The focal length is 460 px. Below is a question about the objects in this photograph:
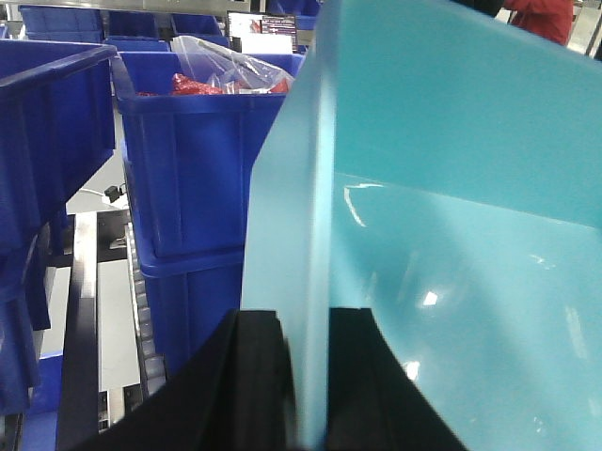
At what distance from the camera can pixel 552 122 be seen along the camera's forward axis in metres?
0.246

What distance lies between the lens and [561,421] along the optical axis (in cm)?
21.9

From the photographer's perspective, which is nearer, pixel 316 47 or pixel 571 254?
pixel 316 47

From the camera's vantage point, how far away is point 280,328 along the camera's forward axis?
0.361ft

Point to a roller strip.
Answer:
(144, 310)

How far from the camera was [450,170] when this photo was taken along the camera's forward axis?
0.251 m

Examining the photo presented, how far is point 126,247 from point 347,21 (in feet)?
2.266

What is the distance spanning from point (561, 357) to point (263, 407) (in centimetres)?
20.5

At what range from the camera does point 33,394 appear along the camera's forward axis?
562mm

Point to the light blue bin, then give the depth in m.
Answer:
(451, 235), 0.248 m

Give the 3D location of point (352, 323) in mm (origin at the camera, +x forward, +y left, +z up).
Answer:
(104, -14, -27)

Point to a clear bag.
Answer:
(221,61)

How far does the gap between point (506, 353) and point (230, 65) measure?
0.668 metres

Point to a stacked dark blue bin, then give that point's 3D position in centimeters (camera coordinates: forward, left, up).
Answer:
[198, 188], at (50.1, 9.9, 1.8)

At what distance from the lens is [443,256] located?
0.243m

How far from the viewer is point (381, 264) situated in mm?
234

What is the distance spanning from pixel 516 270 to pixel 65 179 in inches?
22.08

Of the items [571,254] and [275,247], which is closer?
[275,247]

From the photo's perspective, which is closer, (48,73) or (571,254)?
(571,254)

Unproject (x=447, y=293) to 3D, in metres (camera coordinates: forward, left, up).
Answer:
(0.238, -0.080, -0.045)

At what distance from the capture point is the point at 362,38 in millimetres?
204
